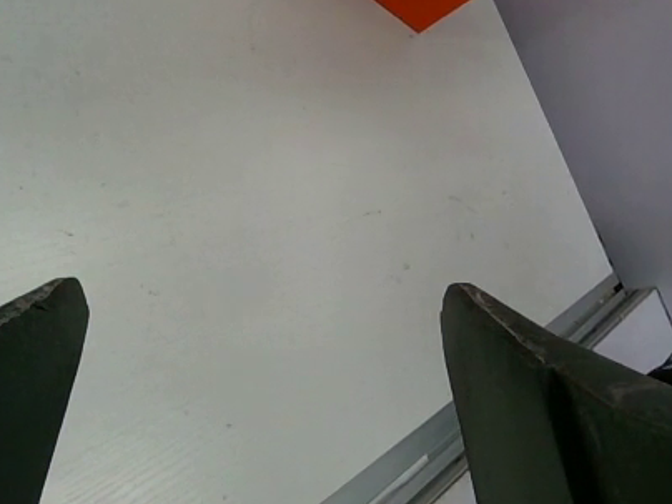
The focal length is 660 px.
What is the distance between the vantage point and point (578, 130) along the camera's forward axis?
2.610 ft

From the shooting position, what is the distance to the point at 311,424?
1.360 ft

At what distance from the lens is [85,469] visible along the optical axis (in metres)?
0.31

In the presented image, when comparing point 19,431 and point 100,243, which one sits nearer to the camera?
point 19,431

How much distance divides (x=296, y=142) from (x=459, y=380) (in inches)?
13.98

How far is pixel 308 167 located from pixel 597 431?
407mm

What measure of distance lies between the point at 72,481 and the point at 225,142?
0.23 metres

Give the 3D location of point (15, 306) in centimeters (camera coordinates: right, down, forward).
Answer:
(-6.0, 1.0, 11.8)

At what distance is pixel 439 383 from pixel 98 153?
301mm

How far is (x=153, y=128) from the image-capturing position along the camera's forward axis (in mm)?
392

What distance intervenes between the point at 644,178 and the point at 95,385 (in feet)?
2.17

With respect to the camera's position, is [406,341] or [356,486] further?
[406,341]

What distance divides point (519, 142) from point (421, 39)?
158 millimetres

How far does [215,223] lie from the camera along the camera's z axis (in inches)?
15.94

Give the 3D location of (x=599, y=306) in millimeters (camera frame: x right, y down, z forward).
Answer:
(282, 58, 728)

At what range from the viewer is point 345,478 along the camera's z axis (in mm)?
422

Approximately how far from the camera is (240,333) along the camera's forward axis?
0.40 metres

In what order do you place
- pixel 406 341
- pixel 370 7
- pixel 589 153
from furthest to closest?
pixel 589 153 > pixel 370 7 > pixel 406 341

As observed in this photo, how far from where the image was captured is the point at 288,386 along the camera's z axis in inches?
16.14

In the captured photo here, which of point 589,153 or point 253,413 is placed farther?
point 589,153

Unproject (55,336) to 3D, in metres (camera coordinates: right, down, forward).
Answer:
(-0.057, 0.017, 0.129)

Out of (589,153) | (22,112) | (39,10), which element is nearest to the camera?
(22,112)

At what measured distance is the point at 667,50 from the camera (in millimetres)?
712
